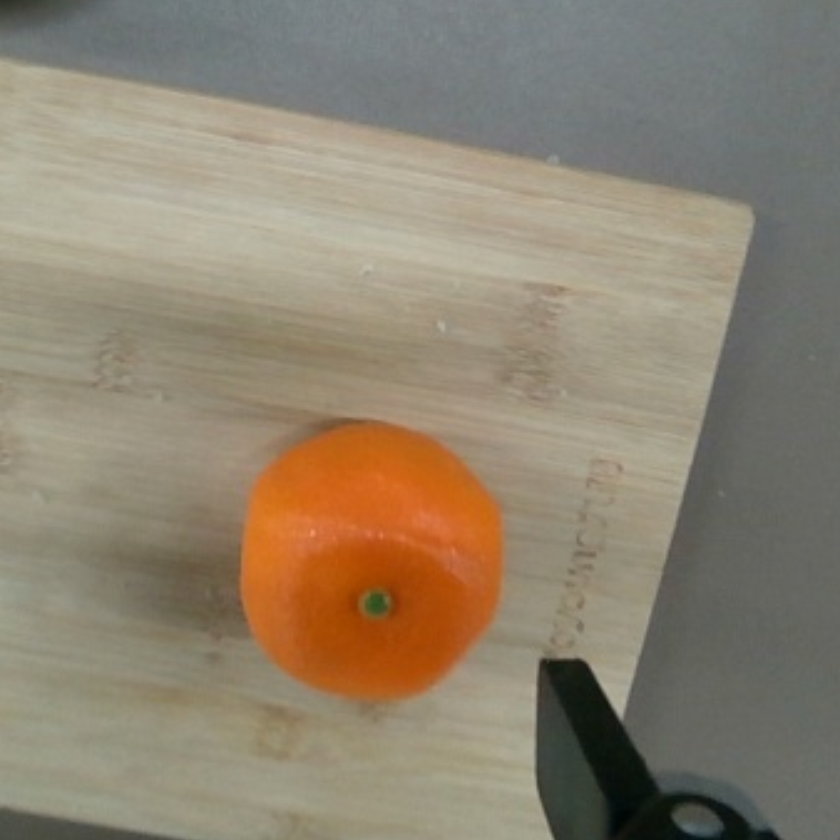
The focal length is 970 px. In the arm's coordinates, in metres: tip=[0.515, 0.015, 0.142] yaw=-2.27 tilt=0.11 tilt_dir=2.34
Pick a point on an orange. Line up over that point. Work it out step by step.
Orange: at (371, 535)
Where the gripper would land: (282, 469)
Gap right in the picture ≈ 0.023 m
Gap up in the picture ≈ -0.009 m
Picture right, in the arm's axes = (cos(yaw), sin(yaw)) = (cos(-2.27), sin(-2.27)) = (-0.644, -0.765)
Picture up, in the arm's axes = (-sin(yaw), cos(yaw)) = (0.765, -0.644)
Move = gap right × picture right + gap up × picture up = 0.023 × (-0.644, -0.765) + (-0.009) × (0.765, -0.644) = (-0.022, -0.012) m
Goal = tip + move = (0.515, 0.015) + (-0.022, -0.012) = (0.493, 0.003) m
Distance to move = √((-0.022)² + (-0.012)²) = 0.025 m
Lined up before moving (within 0.02 m)? 0.025 ≥ 0.02, so no
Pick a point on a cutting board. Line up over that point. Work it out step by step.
Cutting board: at (195, 279)
Where the gripper would land: (282, 469)
Gap right in the picture ≈ -0.026 m
Gap up in the picture ≈ 0.048 m
Picture right, in the arm's axes = (cos(yaw), sin(yaw)) = (cos(-2.27), sin(-2.27)) = (-0.644, -0.765)
Picture up, in the arm's axes = (-sin(yaw), cos(yaw)) = (0.765, -0.644)
Move = gap right × picture right + gap up × picture up = -0.026 × (-0.644, -0.765) + 0.048 × (0.765, -0.644) = (0.053, -0.011) m
Goal = tip + move = (0.515, 0.015) + (0.053, -0.011) = (0.568, 0.004) m
Distance to move = √(0.053² + (-0.011)²) = 0.054 m
Lined up before moving (within 0.02 m)? 0.054 ≥ 0.02, so no
